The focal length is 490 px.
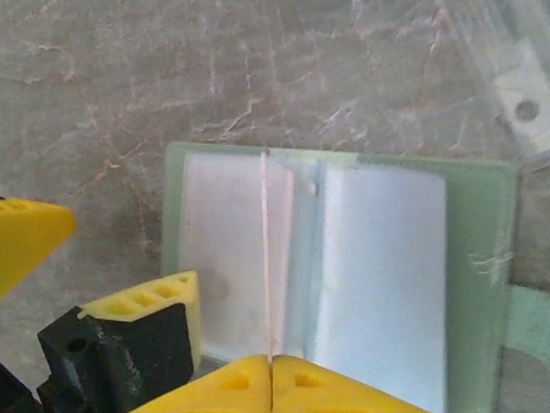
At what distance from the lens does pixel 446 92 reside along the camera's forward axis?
0.590 ft

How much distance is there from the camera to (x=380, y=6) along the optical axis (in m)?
0.192

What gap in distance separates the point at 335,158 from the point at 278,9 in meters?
0.073

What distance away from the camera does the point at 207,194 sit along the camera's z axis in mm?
243

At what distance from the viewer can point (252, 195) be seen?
223 millimetres

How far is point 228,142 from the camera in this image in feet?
0.773

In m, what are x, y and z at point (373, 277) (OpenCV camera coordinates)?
(0.039, 0.028, 0.196)

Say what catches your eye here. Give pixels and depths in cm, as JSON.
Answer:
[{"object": "card", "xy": [267, 254], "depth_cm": 21.5}, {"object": "open holder", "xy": [478, 273], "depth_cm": 17.6}]

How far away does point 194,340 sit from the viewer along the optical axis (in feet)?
0.662

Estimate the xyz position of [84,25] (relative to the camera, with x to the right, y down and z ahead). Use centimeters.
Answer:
(-11.5, -10.9, 29.2)

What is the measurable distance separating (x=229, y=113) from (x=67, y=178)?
132 millimetres

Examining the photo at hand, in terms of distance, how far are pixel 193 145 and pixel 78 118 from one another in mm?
96

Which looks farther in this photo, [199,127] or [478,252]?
[199,127]

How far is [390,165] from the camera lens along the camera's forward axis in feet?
0.632

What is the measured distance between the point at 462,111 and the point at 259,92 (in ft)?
0.297

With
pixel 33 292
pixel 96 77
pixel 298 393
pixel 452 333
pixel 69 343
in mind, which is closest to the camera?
pixel 298 393

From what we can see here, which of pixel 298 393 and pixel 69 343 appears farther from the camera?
pixel 69 343

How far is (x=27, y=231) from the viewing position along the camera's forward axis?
0.255 meters
